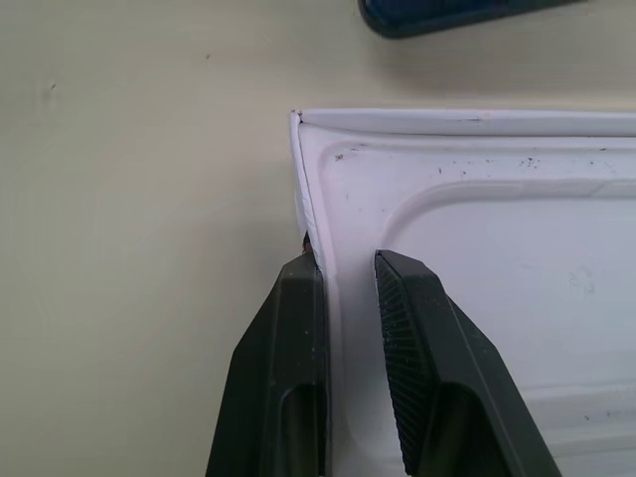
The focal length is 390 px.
The depth of the point at column 243, row 239 is 10.5 centimetres.
Measured in 3D, the distance from the point at column 375, row 348 to the point at column 243, row 239 is 4.4 centimetres.
The z-distance from the camera to the point at column 401, row 264 is 8.2 centimetres.
Ranking the point at column 565, row 155 and the point at column 596, row 440 by depth, the farther comes out as the point at column 565, row 155.
The point at column 336, row 159 sits 10.6 centimetres from the camera.
From the lens, the point at column 375, row 348 is about 9.0 centimetres away.
A string stretched from the point at column 401, row 264 to the point at column 596, row 440 would measure 6.9 centimetres.
In camera coordinates, the point at column 404, row 204 has a depth of 10.8 centimetres.
